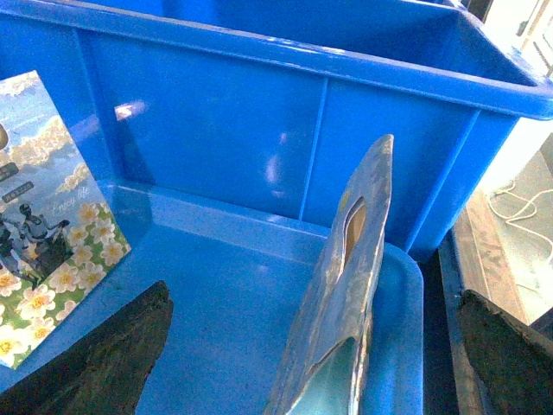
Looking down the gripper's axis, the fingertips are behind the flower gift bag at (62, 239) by 12.9 cm.
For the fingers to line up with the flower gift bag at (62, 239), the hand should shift 17.1 cm left.
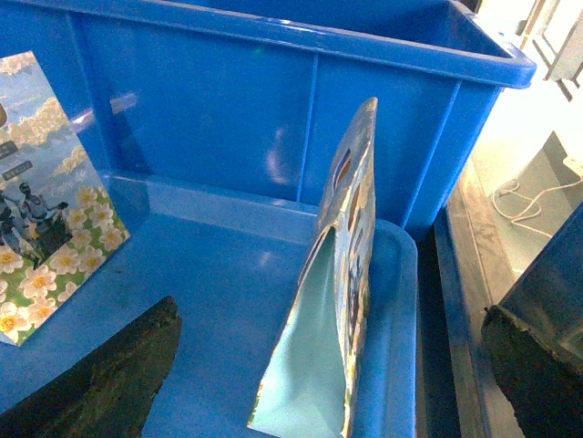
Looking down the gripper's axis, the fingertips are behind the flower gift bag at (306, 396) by 4.5 cm.
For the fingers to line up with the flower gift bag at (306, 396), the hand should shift 0.5 cm left.
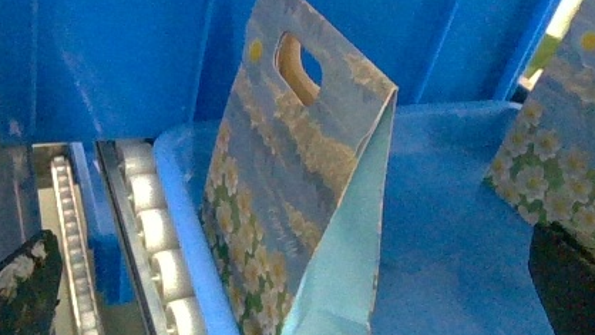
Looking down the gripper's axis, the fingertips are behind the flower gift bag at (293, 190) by 11.5 cm.
